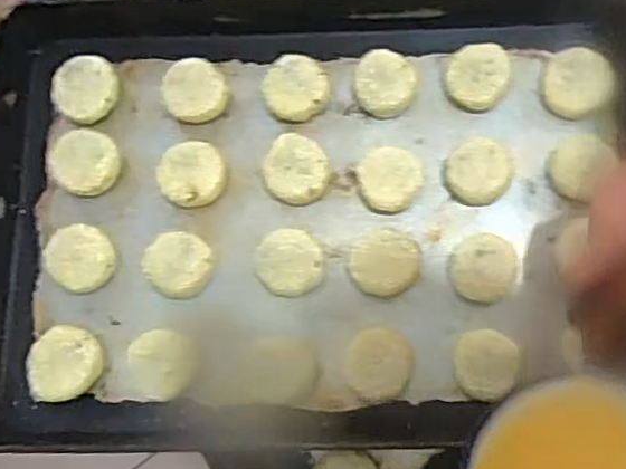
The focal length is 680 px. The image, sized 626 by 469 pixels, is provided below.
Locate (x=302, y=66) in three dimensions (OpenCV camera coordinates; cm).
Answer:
(-0.7, -15.3, 64.2)

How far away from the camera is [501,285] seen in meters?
0.563

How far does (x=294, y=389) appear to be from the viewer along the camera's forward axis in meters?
0.583

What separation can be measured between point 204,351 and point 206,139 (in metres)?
0.200

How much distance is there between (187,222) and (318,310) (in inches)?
5.84

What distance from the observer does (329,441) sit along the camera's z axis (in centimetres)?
56.0

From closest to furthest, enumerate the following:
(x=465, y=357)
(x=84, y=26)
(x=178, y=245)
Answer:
1. (x=465, y=357)
2. (x=178, y=245)
3. (x=84, y=26)

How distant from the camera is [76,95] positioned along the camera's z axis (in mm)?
672

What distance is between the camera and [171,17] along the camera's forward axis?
26.48 inches

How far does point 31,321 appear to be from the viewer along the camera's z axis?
0.635 m

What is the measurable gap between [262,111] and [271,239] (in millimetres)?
131

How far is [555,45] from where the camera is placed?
24.97 inches

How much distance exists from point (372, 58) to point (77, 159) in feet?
0.924

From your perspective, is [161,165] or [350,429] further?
[161,165]

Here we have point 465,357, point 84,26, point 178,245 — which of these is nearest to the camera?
point 465,357

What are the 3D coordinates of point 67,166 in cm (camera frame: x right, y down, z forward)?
(-21.6, -5.9, 64.9)

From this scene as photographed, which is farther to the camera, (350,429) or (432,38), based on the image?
(432,38)

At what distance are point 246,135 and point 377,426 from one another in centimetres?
29.4

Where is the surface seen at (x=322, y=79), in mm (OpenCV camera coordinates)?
(12, -142, 642)

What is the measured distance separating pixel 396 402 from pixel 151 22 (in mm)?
422

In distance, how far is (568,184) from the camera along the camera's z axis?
0.597m

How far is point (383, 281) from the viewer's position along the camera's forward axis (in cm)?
58.6

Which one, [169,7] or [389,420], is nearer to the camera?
[389,420]
